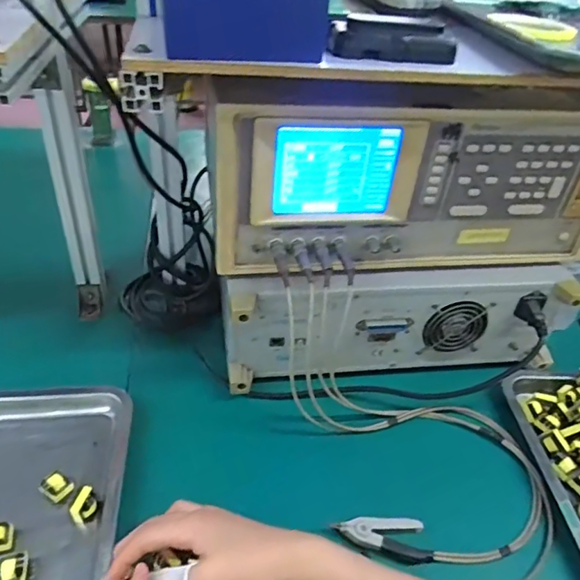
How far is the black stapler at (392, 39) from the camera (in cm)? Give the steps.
Endpoints: (328, 35), (456, 44)
Physical size ≈ 10.9 cm
Apparent size = sqrt((456 - 328)^2 + (44 - 35)^2) = 128 px
Focal length ≈ 510 px
Distance = focal length * physical size / apparent size = 510 * 10.9 / 128 = 43.4 cm
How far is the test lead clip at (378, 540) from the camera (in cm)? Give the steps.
Endpoints: (331, 526), (422, 530)
Physical size ≈ 8.2 cm
Apparent size = sqrt((422 - 331)^2 + (530 - 526)^2) = 91 px
Distance = focal length * physical size / apparent size = 510 * 8.2 / 91 = 46.0 cm
